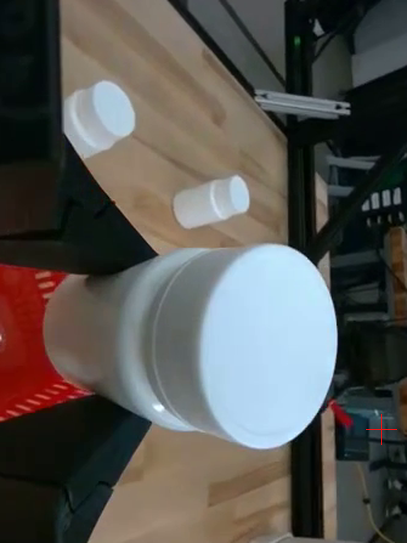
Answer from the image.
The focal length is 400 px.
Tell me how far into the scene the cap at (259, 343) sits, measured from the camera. That's 6.4 cm.
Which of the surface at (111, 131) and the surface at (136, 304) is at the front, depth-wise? The surface at (136, 304), I think.
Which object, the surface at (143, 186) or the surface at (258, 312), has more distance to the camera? That would be the surface at (143, 186).
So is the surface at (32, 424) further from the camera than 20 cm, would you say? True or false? False
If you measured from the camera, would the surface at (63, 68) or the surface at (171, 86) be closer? The nearer one is the surface at (63, 68).
